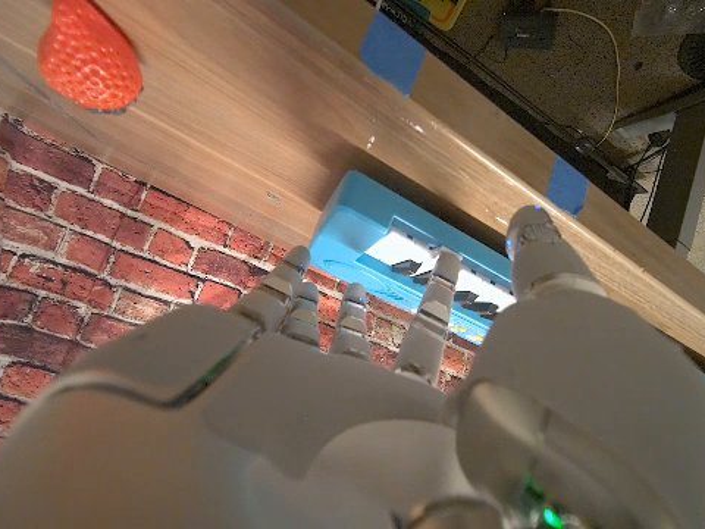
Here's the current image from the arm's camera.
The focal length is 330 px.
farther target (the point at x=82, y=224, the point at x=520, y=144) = point at x=82, y=224
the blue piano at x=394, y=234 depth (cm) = 18
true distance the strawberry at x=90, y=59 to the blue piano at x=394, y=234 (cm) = 16
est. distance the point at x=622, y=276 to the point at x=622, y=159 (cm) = 153
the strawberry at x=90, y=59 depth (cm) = 17
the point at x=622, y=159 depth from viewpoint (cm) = 127
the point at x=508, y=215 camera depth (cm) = 17
